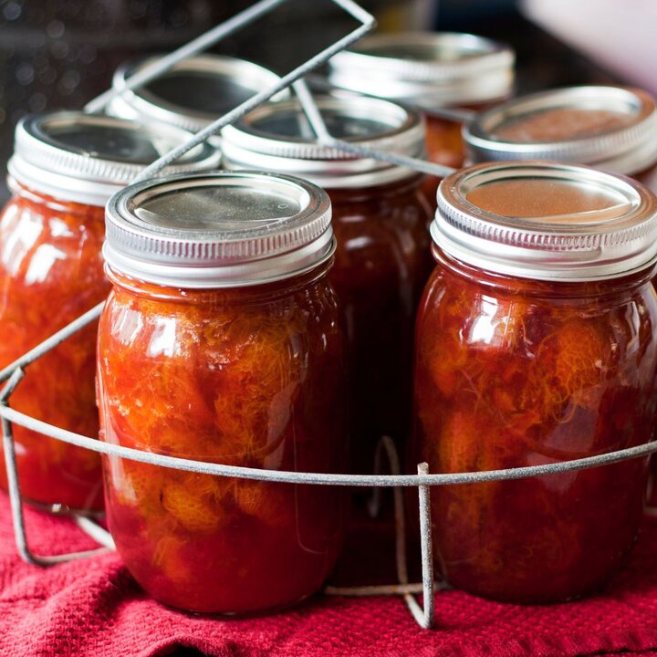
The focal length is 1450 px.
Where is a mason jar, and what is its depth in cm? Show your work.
Pixel: (222, 388)
Edges: (214, 176), (229, 610)
Size in pixels = √((229 − 214)² + (610 − 176)²) = 434 px
True size ≈ 14.1 cm
Depth = focal length × true size / size in pixels = 1450 × 14.1 / 434 = 47.1 cm
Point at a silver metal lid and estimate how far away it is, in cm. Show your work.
Pixel: (218, 230)
Edges: (107, 234), (329, 224)
Size in pixels = √((329 − 107)² + (234 − 224)²) = 222 px
True size ≈ 7.1 cm
Depth = focal length × true size / size in pixels = 1450 × 7.1 / 222 = 46.4 cm
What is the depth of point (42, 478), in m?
0.551
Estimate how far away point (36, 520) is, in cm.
54.9
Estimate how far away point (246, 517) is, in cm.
47.8
